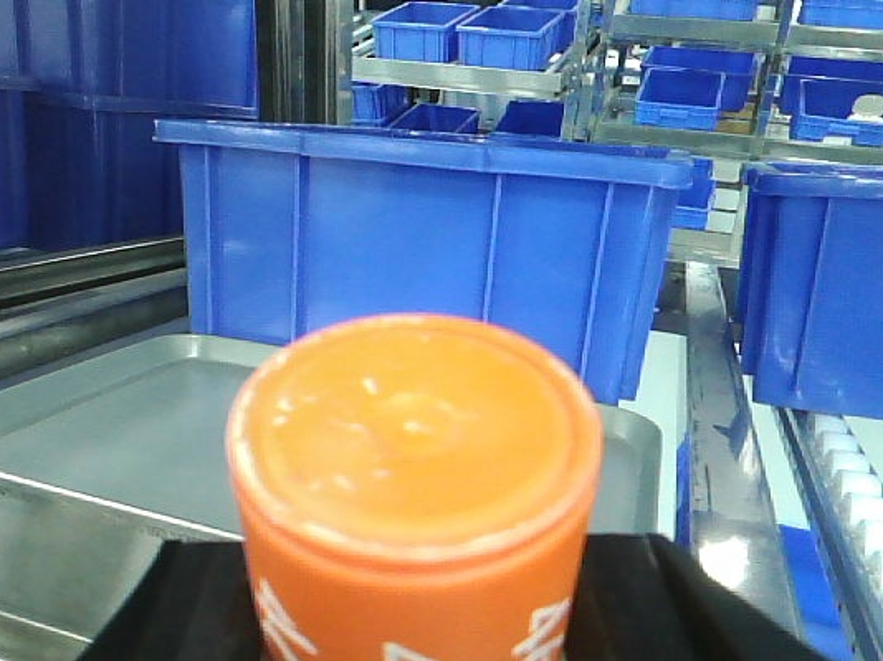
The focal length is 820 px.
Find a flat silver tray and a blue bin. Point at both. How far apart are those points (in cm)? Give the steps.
Flat silver tray: pixel (88, 430), depth ≈ 46.0 cm
Blue bin: pixel (420, 248), depth ≈ 53.6 cm
Difference in the image plane ≈ 21.9 cm
Depth difference = 53.6 - 46.0 = 7.6 cm
Total distance = √(difference in the image plane² + depth difference²) = √(21.9² + 7.6²) = 23.2 cm
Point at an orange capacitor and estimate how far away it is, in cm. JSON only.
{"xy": [414, 447], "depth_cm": 9.1}
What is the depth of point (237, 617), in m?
0.10
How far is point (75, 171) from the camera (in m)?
0.86
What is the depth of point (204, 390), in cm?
53.1
